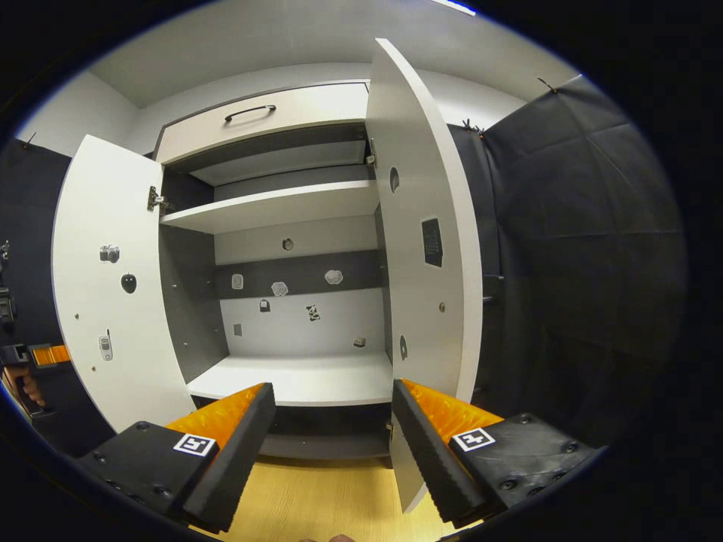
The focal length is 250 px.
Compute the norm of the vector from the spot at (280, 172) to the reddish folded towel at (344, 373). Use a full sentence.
The camera can't see the reddish folded towel from here.
